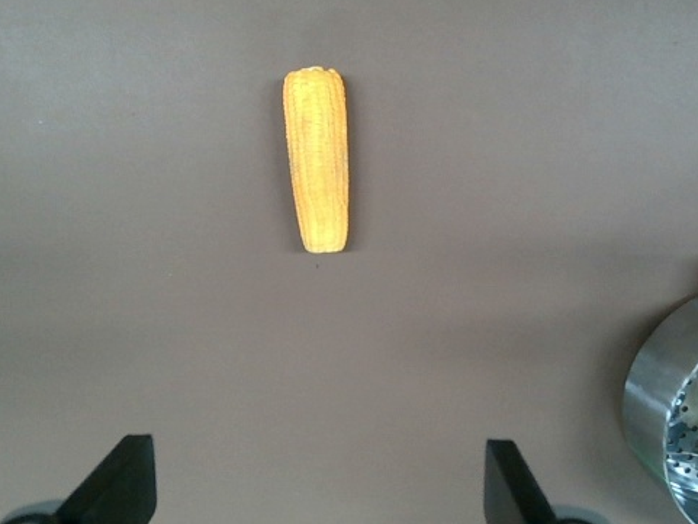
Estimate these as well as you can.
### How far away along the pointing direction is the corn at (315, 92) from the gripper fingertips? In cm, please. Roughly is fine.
Estimated 30 cm.

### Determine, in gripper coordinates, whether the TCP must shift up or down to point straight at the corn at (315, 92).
In the gripper frame, pointing straight at the corn at (315, 92) requires the gripper to move up.

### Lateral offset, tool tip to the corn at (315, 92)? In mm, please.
24 mm left to line up with the corn at (315, 92).

